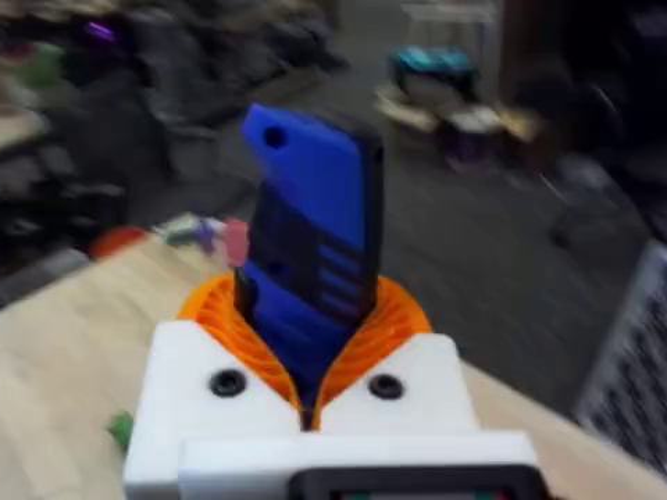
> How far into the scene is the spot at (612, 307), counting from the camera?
Approx. 2325 mm.
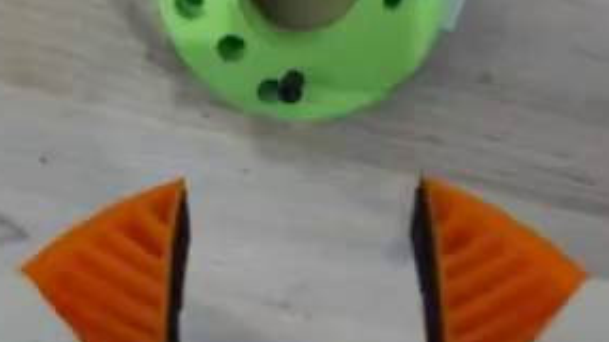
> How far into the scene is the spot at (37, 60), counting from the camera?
Approx. 275 mm.
